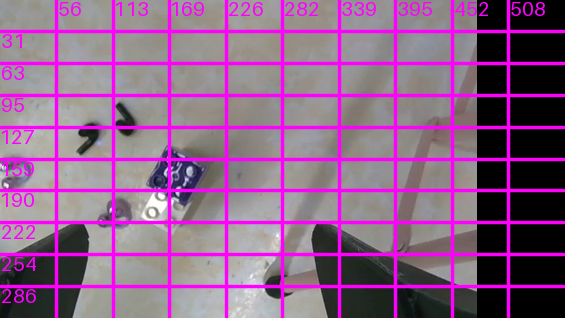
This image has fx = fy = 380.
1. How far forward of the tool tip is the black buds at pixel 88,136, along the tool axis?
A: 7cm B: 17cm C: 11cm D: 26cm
B
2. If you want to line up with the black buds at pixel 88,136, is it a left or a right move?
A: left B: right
A
